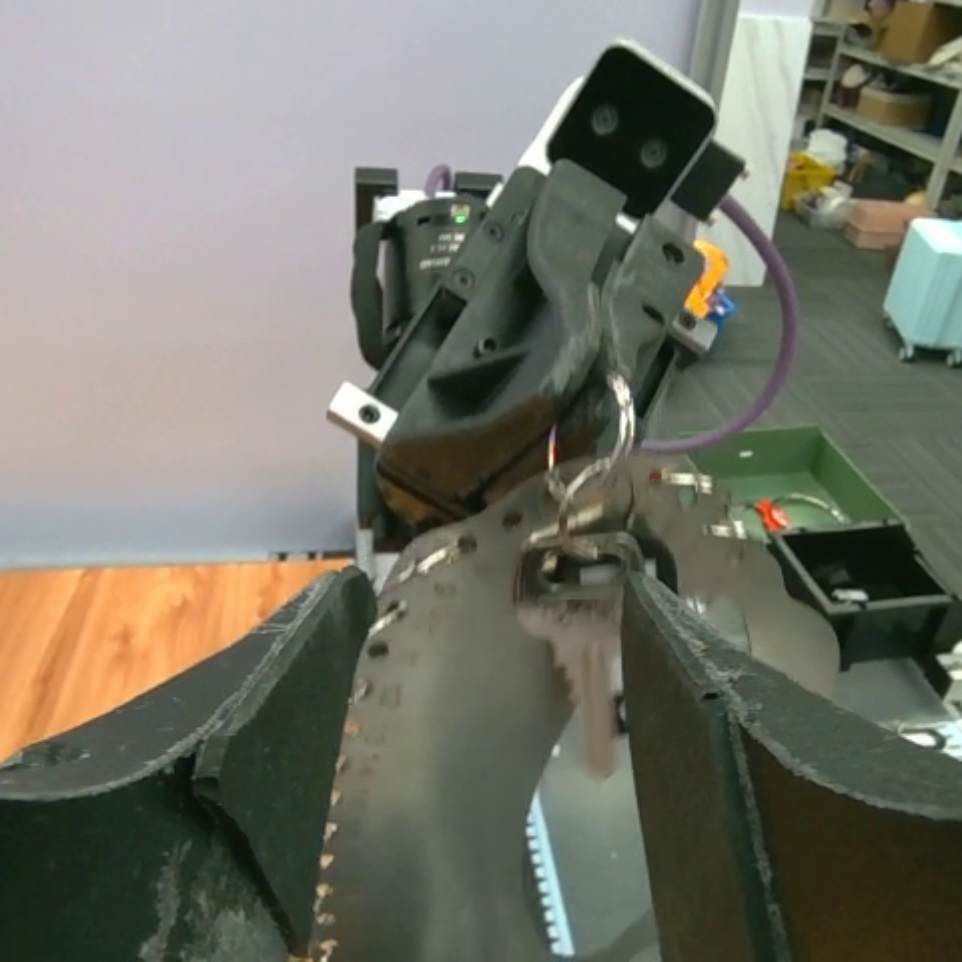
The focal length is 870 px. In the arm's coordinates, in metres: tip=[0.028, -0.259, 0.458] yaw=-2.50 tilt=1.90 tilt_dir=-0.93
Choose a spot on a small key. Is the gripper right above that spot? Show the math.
Small key: pixel (568, 596)
Going straight down, the gripper lands at: (476, 749)
Offset right in the image: about 0.017 m
Offset up in the image: about 0.009 m
Image right, in the arm's axes = (cos(yaw), sin(yaw)) = (cos(-2.50), sin(-2.50)) = (-0.801, -0.598)
Image up, in the arm's axes = (-sin(yaw), cos(yaw)) = (0.598, -0.801)
Move = offset right * image right + offset up * image up = 0.017 * (-0.801, -0.598) + 0.009 * (0.598, -0.801) = (-0.008, -0.017) m
New position = tip + move = (0.028, -0.259) + (-0.008, -0.017) = (0.020, -0.276) m
Length of the move = sqrt((-0.008)^2 + (-0.017)^2) = 0.019 m
Lined up (within 0.02 m)? 0.019 < 0.02, so yes
